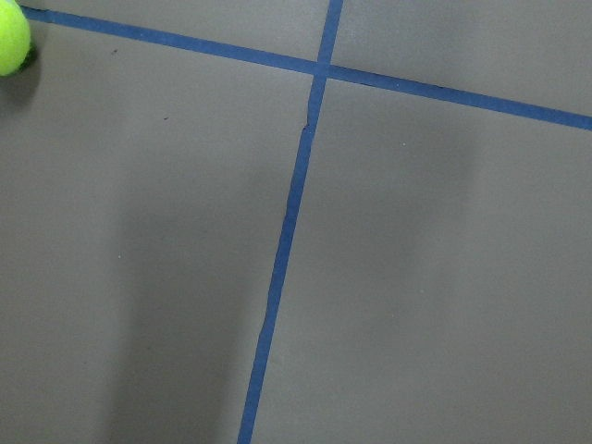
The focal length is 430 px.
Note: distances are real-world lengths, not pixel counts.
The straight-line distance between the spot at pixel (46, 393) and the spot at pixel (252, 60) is 30.3 centimetres.
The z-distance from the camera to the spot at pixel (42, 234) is 33.0 centimetres.
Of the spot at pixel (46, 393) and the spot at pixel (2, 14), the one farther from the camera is the spot at pixel (46, 393).
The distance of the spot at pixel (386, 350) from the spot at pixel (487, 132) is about 18.1 centimetres.
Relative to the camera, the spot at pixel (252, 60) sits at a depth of 32.5 centimetres.
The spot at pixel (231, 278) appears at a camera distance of 32.7 centimetres.
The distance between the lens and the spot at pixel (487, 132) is 32.2 centimetres.
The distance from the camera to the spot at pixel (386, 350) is 32.5 centimetres.
